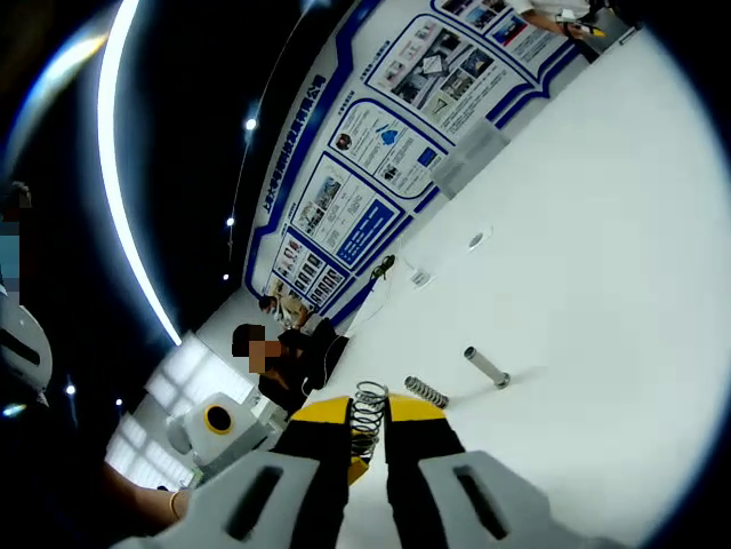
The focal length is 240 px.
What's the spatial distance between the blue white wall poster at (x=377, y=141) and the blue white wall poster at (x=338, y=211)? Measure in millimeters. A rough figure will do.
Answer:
956 mm.
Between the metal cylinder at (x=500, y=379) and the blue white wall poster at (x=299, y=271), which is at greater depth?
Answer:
The blue white wall poster.
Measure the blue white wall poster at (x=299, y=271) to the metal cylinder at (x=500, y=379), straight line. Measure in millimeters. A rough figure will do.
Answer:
3665 mm.
